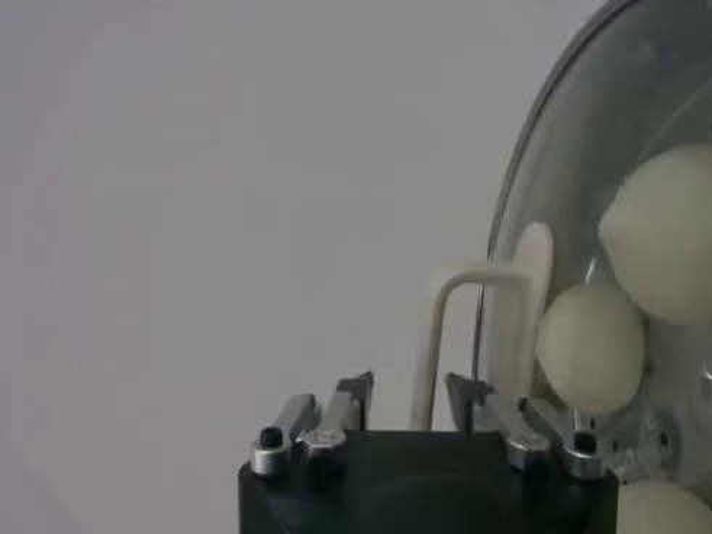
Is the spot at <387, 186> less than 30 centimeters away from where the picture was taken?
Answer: No.
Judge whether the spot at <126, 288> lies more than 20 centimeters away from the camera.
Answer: Yes.
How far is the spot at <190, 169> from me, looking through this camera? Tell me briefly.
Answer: Somewhere near 49.6 centimeters.
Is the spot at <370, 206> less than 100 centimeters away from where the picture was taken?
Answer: Yes.
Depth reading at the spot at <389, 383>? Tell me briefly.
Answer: About 53.0 centimeters from the camera.
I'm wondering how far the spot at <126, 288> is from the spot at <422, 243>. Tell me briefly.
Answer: roughly 31.3 centimeters
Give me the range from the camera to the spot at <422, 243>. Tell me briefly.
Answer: Around 50.9 centimeters.
